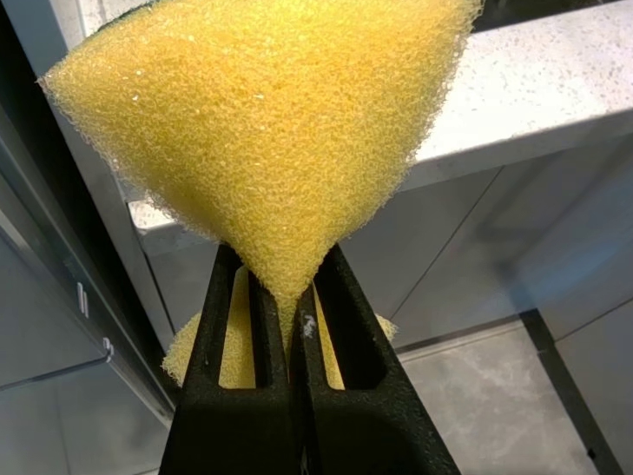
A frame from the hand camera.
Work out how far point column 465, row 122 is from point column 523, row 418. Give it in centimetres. 94.3 centimetres
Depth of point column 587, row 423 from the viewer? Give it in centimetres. 115.2 centimetres
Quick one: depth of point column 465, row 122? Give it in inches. 17.0 inches
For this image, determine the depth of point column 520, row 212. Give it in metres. 0.600 metres
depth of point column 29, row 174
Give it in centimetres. 25.7 centimetres
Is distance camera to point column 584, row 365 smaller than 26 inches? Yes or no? No
